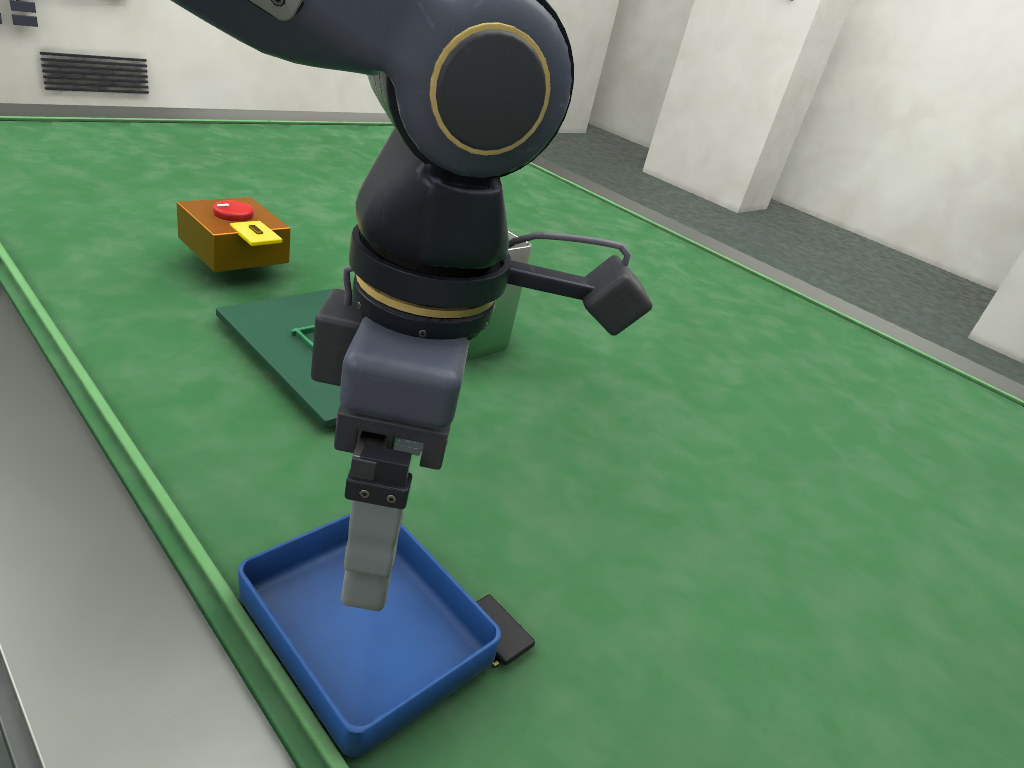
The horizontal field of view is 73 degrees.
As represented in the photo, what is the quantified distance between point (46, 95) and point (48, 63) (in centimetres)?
14.3

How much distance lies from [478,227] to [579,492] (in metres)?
0.386

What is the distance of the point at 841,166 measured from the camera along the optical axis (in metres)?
5.206

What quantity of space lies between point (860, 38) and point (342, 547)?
5745 mm

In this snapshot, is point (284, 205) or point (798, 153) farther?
point (798, 153)

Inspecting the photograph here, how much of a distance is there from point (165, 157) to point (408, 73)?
3.445 ft

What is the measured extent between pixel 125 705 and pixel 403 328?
0.283m

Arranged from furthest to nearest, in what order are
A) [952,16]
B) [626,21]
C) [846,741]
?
[626,21] > [952,16] > [846,741]

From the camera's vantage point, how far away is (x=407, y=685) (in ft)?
1.363

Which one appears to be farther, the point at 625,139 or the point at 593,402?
the point at 625,139

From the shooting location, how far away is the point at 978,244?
4.699 meters

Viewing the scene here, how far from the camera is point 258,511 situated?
0.513m

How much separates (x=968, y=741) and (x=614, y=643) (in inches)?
9.81

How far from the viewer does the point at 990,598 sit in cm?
60.3

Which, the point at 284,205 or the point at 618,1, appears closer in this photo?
the point at 284,205

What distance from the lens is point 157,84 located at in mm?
3494

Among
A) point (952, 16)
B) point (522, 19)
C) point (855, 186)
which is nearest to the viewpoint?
point (522, 19)

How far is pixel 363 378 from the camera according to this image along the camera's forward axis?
0.271 meters

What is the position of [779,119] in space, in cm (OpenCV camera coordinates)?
(183.3, -181.2, 472.4)

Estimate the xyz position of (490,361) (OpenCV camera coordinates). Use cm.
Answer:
(-2.4, -2.5, 77.0)

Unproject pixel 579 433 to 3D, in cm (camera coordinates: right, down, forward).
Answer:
(6.7, 4.9, 68.7)

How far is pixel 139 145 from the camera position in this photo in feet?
3.677

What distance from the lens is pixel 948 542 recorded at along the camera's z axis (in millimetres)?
660
